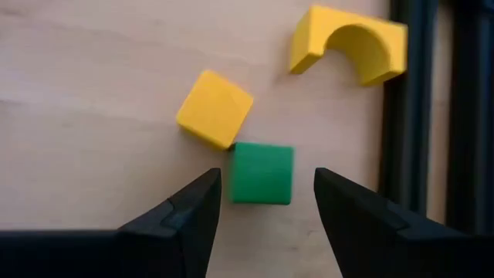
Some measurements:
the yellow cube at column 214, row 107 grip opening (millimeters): 31
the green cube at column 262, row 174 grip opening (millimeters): 33
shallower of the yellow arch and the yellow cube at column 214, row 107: yellow cube
